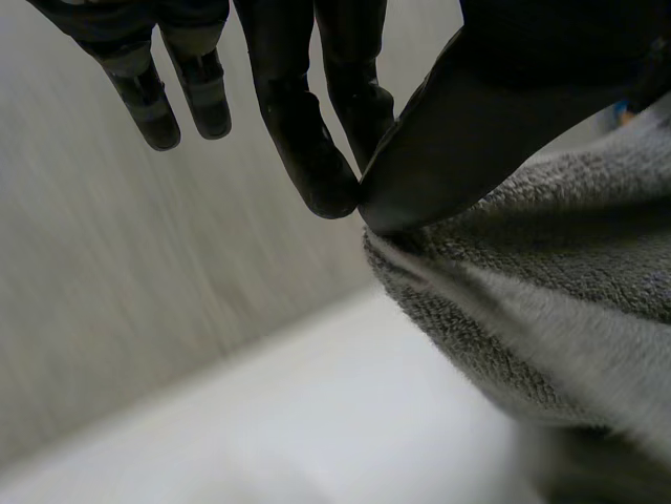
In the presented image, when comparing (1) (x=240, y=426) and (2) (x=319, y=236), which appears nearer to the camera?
(1) (x=240, y=426)

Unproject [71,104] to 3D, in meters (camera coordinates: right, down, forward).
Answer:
(-0.339, -0.193, 0.522)

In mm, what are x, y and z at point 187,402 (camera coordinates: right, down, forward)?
(-192, 189, 526)

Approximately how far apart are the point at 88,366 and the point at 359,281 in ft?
1.428

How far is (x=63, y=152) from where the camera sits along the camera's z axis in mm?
519

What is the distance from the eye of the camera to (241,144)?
2.084 ft

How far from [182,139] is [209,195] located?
0.088 meters

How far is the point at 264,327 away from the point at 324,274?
13.6cm

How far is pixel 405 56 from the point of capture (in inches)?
31.09

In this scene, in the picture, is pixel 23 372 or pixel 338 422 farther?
pixel 23 372

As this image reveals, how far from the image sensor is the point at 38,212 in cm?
50.7

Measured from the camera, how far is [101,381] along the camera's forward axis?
0.545m

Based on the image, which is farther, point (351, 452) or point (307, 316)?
point (307, 316)

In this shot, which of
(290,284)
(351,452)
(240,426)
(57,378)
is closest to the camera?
(351,452)

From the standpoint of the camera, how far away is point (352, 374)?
477 mm

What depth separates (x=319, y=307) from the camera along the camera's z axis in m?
0.708

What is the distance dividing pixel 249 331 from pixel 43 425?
0.284 m

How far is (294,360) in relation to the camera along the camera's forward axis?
0.558m

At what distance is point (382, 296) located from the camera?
696mm

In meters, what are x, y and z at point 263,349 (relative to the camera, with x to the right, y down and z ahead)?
(-0.110, 0.142, 0.624)

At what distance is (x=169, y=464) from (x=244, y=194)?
382mm

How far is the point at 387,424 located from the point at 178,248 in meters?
0.386

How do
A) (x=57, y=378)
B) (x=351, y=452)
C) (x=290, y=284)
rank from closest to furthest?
(x=351, y=452) → (x=57, y=378) → (x=290, y=284)
